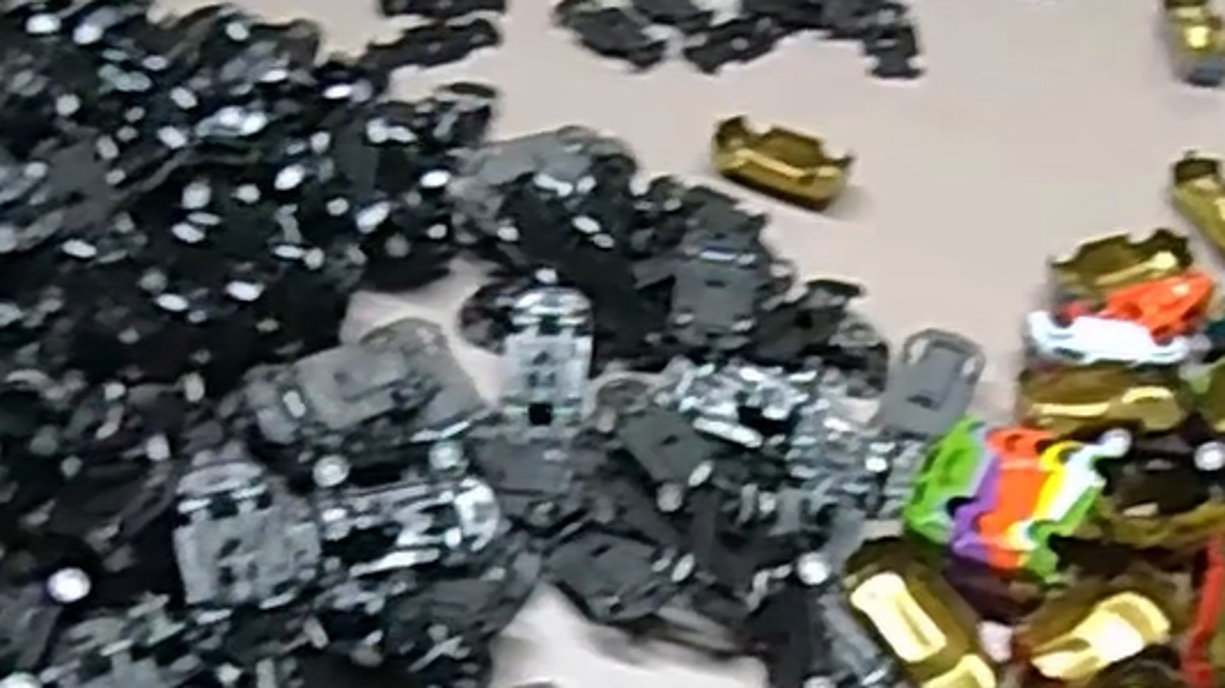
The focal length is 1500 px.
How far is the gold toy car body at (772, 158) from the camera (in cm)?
68.0
